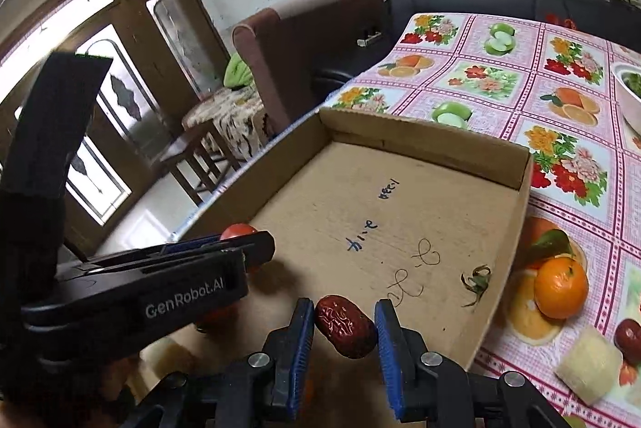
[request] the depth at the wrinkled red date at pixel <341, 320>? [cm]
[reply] 10.8
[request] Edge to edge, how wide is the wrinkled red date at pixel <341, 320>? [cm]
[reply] 1.8
